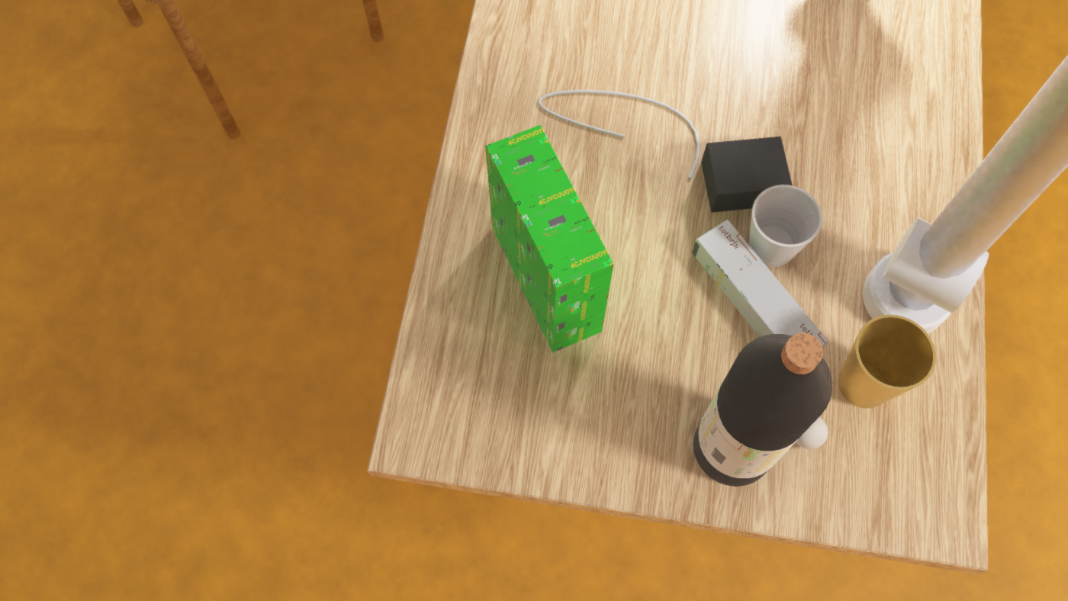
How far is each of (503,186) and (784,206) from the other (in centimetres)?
35.1

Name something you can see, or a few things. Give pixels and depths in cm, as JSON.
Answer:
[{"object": "box", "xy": [743, 171], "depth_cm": 117.3}]

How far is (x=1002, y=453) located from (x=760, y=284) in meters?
0.986

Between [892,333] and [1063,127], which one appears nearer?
[1063,127]

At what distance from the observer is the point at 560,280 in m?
0.963

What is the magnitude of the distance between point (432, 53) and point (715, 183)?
117.6cm

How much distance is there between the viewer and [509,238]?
1107mm

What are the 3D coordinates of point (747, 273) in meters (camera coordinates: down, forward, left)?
(-0.031, 1.130, -0.241)

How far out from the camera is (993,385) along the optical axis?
6.204ft

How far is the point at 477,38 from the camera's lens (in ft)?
4.268

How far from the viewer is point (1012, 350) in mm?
1918

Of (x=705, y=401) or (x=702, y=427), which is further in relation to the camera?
(x=705, y=401)

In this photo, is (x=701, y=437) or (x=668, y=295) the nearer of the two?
(x=701, y=437)

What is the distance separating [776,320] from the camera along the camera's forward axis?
1108mm

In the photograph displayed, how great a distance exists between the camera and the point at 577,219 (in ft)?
3.243

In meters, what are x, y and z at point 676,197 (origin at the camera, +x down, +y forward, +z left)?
(-0.125, 1.211, -0.173)

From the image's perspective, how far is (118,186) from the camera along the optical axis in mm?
2056

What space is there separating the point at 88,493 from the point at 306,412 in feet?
1.351
